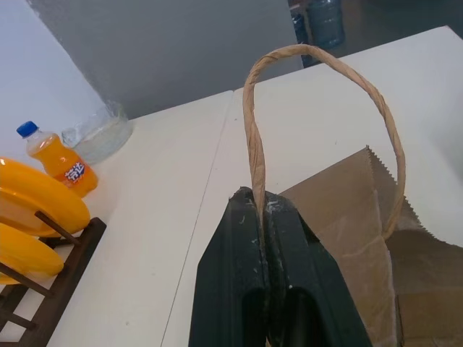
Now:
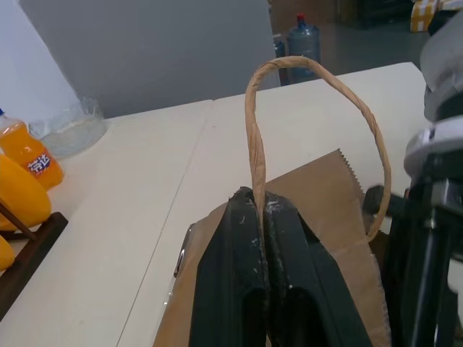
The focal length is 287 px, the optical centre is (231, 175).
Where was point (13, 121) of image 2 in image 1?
[47, 135]
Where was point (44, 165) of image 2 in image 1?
[79, 172]
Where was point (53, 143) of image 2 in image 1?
[85, 149]
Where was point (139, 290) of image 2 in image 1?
[177, 290]
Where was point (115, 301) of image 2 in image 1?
[156, 301]
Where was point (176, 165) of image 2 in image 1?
[201, 162]
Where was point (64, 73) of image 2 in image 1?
[87, 79]
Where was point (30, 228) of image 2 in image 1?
[73, 234]
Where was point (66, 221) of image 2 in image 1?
[105, 225]
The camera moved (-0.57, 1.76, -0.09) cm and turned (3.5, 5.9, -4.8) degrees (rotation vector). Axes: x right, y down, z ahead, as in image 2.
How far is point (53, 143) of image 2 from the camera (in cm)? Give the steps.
Match in image 1: (85, 149)
Lens distortion: small
With the camera's turn undone = (85, 149) rotated by (-3.5, -5.9, 4.8) degrees = (49, 152)
Shift in y = 152 - 143 = 9 px, too small to triangulate
Depth ~ 55.5 cm
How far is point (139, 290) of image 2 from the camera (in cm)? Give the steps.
Match in image 1: (177, 290)
Lens distortion: small
With the camera's turn undone = (177, 290) rotated by (-3.5, -5.9, 4.8) degrees = (133, 308)
Shift in y = 308 - 290 = 18 px
Pixels from centre = 308 - 175 = 133 px
Depth = (focal length * move down - pixels from centre * move ahead) / shift = (287 * 1.76 - 133 * (-0.09)) / 18 = (505.12 - (-11.97)) / 18 = 517.09 / 18 = 28.7 cm
